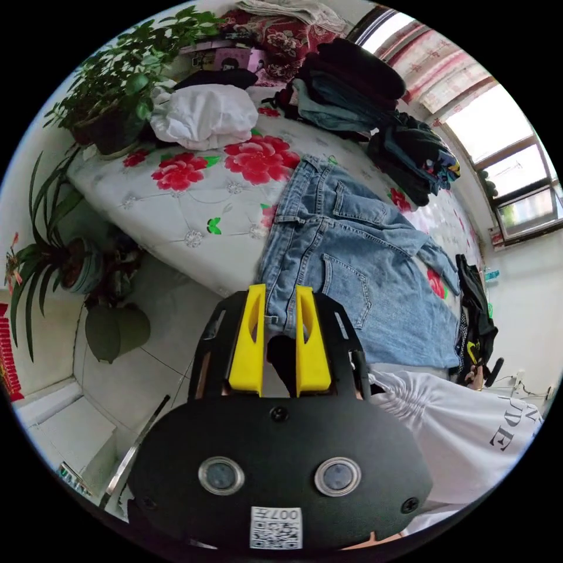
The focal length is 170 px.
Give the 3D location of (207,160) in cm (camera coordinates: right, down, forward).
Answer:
(-19.5, -31.5, 32.2)

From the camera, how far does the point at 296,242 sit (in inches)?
13.12

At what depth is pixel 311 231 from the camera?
1.104 ft

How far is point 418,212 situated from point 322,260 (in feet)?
2.255

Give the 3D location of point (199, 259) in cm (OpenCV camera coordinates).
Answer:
(-16.4, -5.0, 29.3)

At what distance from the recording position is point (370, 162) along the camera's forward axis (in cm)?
52.5

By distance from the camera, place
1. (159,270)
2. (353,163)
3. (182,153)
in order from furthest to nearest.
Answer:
(159,270) → (353,163) → (182,153)

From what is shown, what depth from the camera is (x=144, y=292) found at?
38.15 inches

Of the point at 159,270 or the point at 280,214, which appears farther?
the point at 159,270

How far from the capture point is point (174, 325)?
1016mm

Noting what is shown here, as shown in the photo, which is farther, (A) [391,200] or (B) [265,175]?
(A) [391,200]

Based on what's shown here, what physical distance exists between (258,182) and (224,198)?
96 millimetres

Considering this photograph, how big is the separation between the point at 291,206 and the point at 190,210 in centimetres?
22.2

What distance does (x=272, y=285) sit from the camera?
305 mm

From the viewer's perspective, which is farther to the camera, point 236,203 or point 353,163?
point 353,163

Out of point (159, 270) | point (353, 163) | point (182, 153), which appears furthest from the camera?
point (159, 270)

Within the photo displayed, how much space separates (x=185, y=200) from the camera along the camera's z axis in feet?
0.958

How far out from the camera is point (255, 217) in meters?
0.335

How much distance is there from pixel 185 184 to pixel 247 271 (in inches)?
10.16

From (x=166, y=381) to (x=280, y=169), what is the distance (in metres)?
1.435

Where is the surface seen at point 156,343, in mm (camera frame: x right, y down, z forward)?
(-933, 428, 946)

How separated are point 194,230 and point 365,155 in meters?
0.727

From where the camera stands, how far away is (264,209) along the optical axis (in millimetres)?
346
